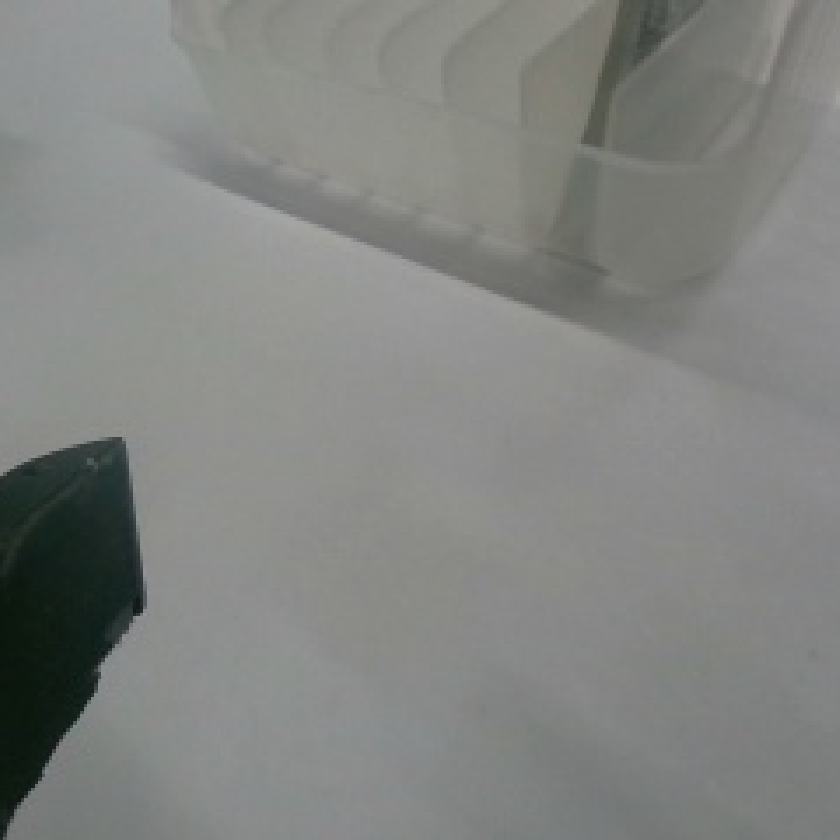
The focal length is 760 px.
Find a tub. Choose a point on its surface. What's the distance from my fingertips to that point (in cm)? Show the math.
Where the fingertips would meet: at (503, 463), depth ≈ 11.2 cm
Tub: at (684, 194), depth ≈ 19.8 cm
Ahead = object depth - fingertip depth = 19.8 - 11.2 = 8.6 cm
Right of the fingertips ≈ 5.4 cm
Down from the fingertips ≈ -6.5 cm
Total distance = sqrt(ahead^2 + right^2 + down^2) = sqrt(8.6^2 + 5.4^2 + (-6.5)^2) = 12.1 cm
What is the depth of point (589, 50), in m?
0.215
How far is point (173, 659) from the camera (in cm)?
18.7
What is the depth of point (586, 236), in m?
0.231
